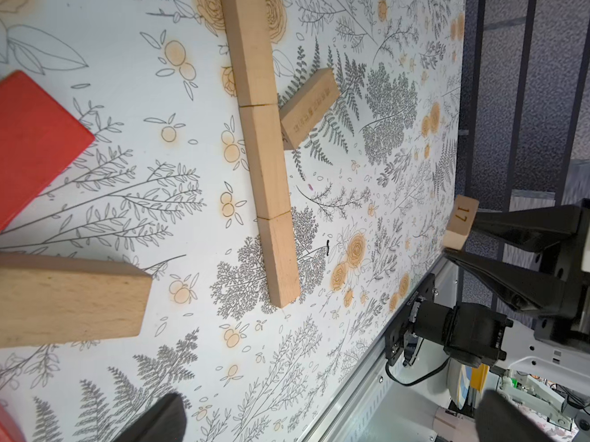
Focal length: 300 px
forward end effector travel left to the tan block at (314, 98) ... 20 centimeters.
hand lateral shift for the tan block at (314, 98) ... Left: 1 centimeter.
